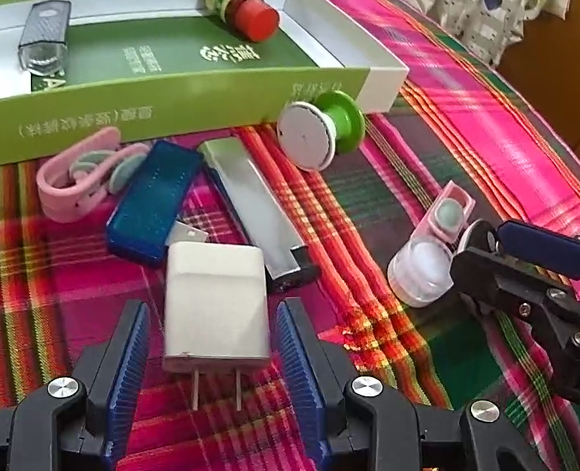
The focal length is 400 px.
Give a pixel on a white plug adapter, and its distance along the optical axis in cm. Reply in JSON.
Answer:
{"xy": [217, 307], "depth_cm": 11.9}

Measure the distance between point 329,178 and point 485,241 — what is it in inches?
3.28

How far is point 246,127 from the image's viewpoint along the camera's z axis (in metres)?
0.200

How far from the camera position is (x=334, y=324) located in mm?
150

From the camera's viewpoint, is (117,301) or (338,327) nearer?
(117,301)

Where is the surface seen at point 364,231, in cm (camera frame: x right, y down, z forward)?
(3.4, -0.2, 18.3)

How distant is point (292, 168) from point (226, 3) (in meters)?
0.139

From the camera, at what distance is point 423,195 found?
8.40 inches

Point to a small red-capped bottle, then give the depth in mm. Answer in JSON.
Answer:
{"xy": [245, 10], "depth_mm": 235}

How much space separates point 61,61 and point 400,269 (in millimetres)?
196

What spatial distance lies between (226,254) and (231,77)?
8.3cm

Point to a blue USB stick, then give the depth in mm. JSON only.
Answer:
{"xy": [153, 201], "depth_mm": 138}

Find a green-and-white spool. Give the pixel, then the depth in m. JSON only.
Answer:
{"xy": [319, 132], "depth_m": 0.174}

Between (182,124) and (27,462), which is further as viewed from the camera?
(182,124)

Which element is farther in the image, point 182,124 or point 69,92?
point 182,124

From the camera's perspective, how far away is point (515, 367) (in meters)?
0.164

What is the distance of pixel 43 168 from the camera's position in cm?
12.7

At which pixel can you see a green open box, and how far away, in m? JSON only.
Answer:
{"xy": [145, 114], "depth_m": 0.159}

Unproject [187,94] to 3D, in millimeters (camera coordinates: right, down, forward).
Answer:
(-42, -60, 162)

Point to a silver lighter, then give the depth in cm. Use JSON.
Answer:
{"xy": [258, 206], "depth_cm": 16.1}

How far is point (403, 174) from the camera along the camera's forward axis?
0.717 ft

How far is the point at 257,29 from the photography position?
24.5 cm

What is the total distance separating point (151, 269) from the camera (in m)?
0.139
